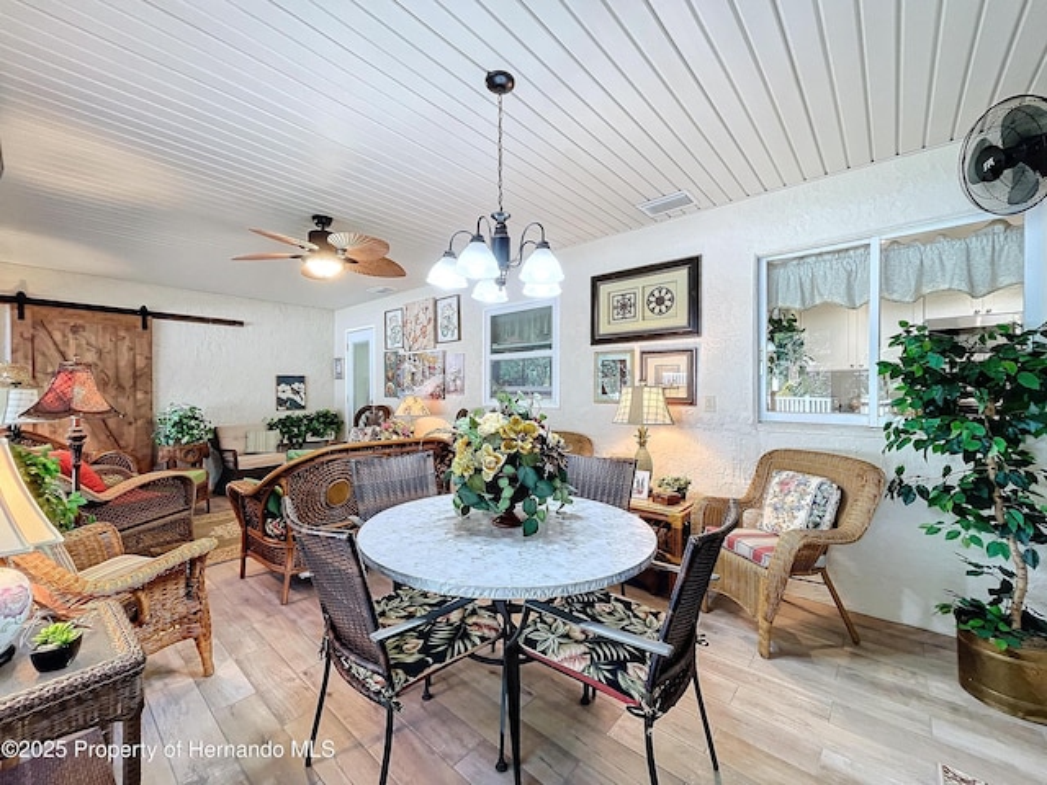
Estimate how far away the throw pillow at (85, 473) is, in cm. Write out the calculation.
Edges: (50, 453), (106, 488)
True span ≈ 43.5 cm
Span in pixels = √((106 - 50)² + (488 - 453)²) = 66 px
Focal length ≈ 450 px
Depth = focal length · true span / span in pixels = 450 · 43.5 / 66 = 296.6 cm
